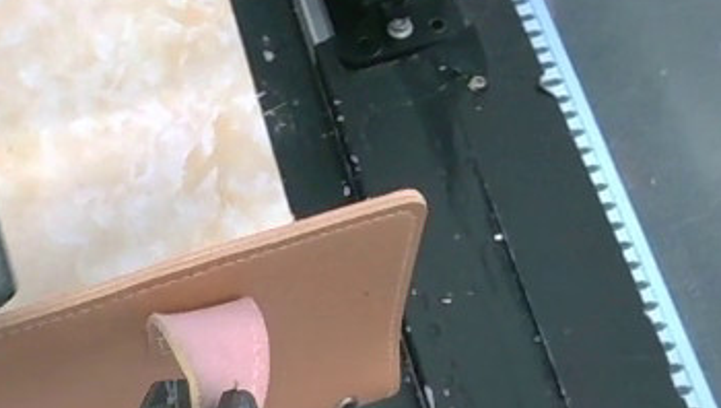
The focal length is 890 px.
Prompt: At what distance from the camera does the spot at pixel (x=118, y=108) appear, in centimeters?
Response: 49.5

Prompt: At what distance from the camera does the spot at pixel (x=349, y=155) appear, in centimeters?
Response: 49.2

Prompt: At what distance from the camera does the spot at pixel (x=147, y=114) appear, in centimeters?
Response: 49.5

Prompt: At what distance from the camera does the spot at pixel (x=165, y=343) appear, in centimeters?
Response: 16.9

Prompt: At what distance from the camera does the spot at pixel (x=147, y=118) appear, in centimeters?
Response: 49.4

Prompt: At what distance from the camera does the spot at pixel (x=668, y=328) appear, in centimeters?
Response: 45.9

